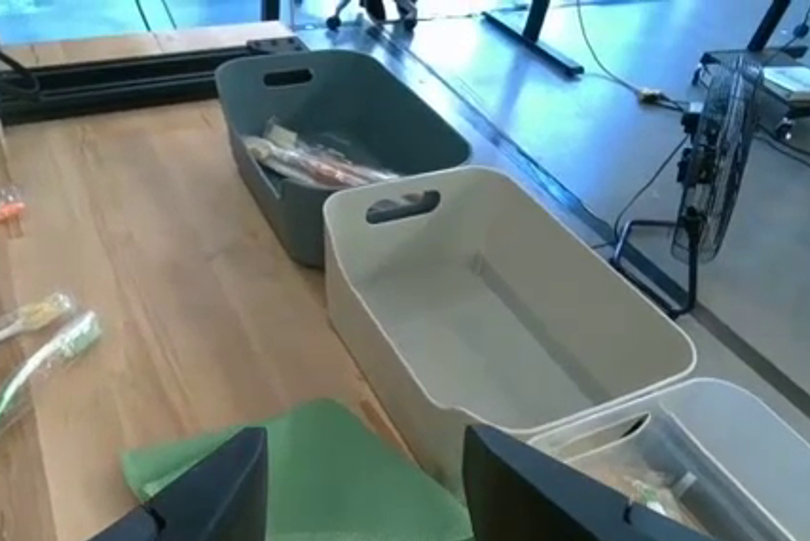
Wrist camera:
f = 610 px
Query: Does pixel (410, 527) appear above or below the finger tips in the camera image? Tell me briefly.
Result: Pixel (410, 527) appears below the finger tips in the camera image.
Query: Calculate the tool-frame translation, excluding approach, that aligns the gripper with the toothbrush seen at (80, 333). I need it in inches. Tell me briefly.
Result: You'd move 6.2 inches to the left and 2.9 inches down.
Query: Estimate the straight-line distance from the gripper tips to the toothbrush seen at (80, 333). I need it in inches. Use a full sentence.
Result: The separation between the fingertips and the toothbrush seen at (80, 333) measures 12.3 inches.
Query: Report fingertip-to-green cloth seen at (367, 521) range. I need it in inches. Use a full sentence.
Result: The distance from the fingertips to the green cloth is 7.7 inches.
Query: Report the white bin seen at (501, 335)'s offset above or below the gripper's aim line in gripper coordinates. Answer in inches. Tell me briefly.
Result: Shift 3.4 inches down.
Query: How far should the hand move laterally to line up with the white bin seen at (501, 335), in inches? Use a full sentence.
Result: The lateral shift required before the jaws line up with the white bin seen at (501, 335) is 4.5 inches to the right.
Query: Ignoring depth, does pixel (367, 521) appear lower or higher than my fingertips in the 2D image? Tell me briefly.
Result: Pixel (367, 521) is lower in the 2D image.
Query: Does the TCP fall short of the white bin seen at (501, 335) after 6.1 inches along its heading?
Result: yes
